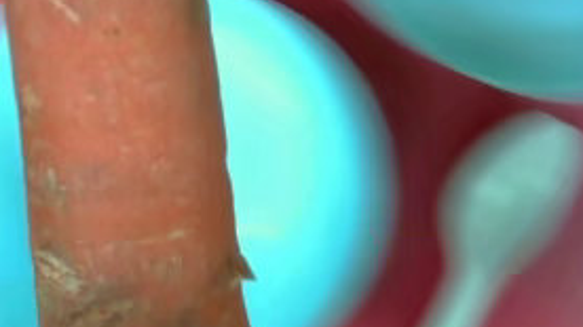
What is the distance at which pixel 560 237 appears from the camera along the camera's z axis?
9.93 inches

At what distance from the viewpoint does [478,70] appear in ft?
0.696

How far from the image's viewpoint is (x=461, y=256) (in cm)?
23.8

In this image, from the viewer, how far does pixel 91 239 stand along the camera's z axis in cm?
6.6

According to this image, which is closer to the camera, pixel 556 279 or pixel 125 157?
pixel 125 157

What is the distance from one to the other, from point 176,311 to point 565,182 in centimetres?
20.0

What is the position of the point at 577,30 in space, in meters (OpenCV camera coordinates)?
(0.081, -0.038, 0.223)

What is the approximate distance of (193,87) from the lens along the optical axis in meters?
0.072

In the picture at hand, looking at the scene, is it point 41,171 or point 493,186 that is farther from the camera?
point 493,186

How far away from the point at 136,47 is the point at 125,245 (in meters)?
0.020

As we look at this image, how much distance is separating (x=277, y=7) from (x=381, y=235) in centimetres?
8.4

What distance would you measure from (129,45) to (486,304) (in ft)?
0.707

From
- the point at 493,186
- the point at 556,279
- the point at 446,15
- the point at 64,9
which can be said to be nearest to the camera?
the point at 64,9

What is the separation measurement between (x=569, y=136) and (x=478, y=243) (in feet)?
0.139

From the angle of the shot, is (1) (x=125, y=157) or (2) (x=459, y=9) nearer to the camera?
(1) (x=125, y=157)

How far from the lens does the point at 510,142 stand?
8.99 inches

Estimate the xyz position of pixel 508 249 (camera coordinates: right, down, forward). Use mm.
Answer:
(70, 30, 241)

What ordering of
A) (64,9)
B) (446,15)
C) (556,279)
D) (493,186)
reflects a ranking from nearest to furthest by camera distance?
(64,9), (446,15), (493,186), (556,279)

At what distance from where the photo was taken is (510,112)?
0.233 metres

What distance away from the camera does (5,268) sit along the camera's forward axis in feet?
0.621

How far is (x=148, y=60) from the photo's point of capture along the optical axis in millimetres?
69

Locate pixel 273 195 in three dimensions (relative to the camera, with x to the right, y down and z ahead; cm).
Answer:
(-0.7, 1.0, 22.4)
